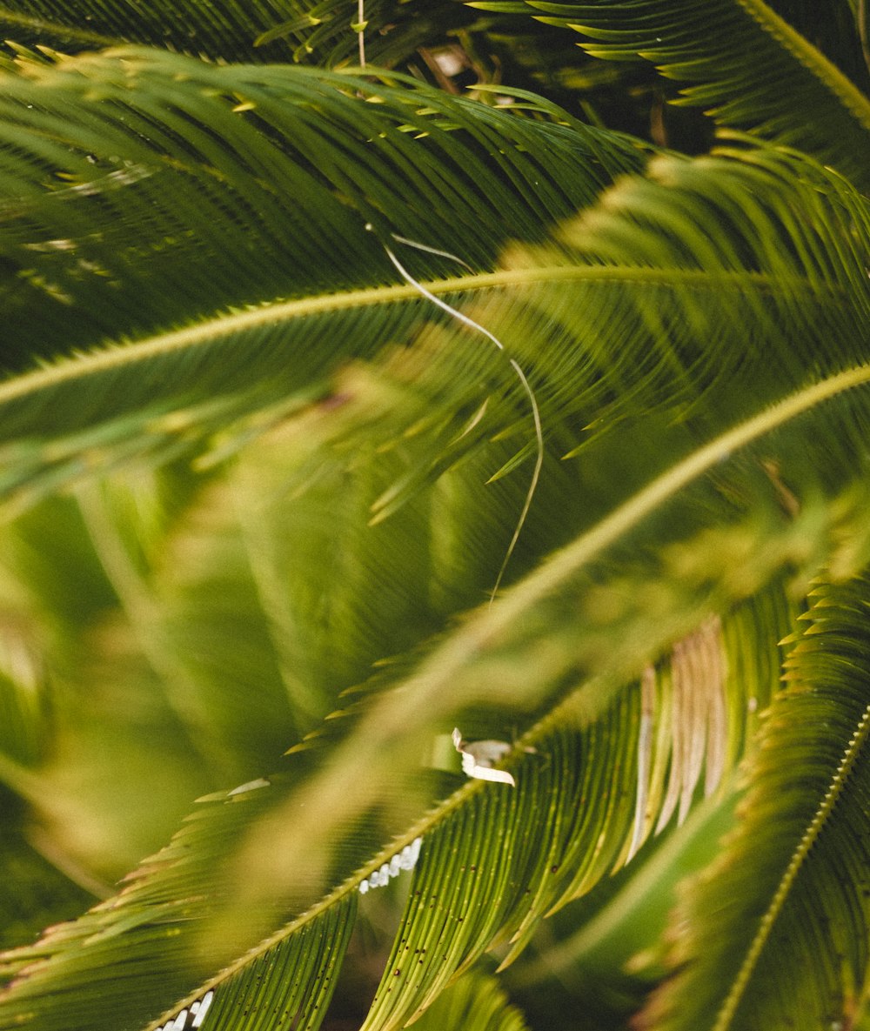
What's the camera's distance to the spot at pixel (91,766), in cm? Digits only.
68.8

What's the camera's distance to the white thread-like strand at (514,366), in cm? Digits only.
68.7

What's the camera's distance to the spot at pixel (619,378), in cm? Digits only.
71.2

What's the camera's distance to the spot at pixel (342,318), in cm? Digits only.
67.3

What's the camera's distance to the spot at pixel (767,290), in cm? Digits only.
75.9

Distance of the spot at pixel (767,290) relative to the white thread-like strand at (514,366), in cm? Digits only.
18.4

